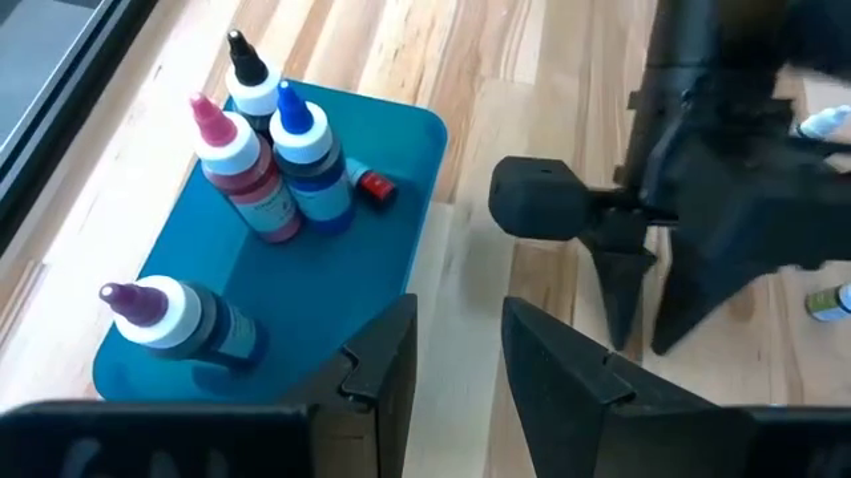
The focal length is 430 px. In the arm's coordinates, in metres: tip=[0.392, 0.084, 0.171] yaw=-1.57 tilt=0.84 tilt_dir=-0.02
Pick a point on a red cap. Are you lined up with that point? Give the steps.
Red cap: at (217, 126)
Spot straight below the gripper: (441, 403)
Error right in the picture ≈ -0.101 m
Error up in the picture ≈ 0.097 m
Picture right, in the arm's axes = (cos(yaw), sin(yaw)) = (cos(-1.57), sin(-1.57)) = (0.001, -1.000)
Picture up, in the arm's axes = (-sin(yaw), cos(yaw)) = (1.000, 0.001)
Move = error right · picture right + error up · picture up = -0.101 · (0.001, -1.000) + 0.097 · (1.000, 0.001) = (0.097, 0.101) m
Target = tip + move = (0.392, 0.084) + (0.097, 0.101) = (0.489, 0.185) m
Distance to move = √(0.097² + 0.101²) = 0.140 m
Lined up (within 0.02 m)? 0.140 ≥ 0.02, so no
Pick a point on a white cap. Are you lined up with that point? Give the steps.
White cap: at (226, 159)
Spot straight below the gripper: (441, 403)
Error right in the picture ≈ -0.101 m
Error up in the picture ≈ 0.090 m
Picture right, in the arm's axes = (cos(yaw), sin(yaw)) = (cos(-1.57), sin(-1.57)) = (0.001, -1.000)
Picture up, in the arm's axes = (-sin(yaw), cos(yaw)) = (1.000, 0.001)
Move = error right · picture right + error up · picture up = -0.101 · (0.001, -1.000) + 0.090 · (1.000, 0.001) = (0.090, 0.101) m
Target = tip + move = (0.392, 0.084) + (0.090, 0.101) = (0.482, 0.185) m
Distance to move = √(0.090² + 0.101²) = 0.135 m
Lined up (within 0.02 m)? 0.135 ≥ 0.02, so no
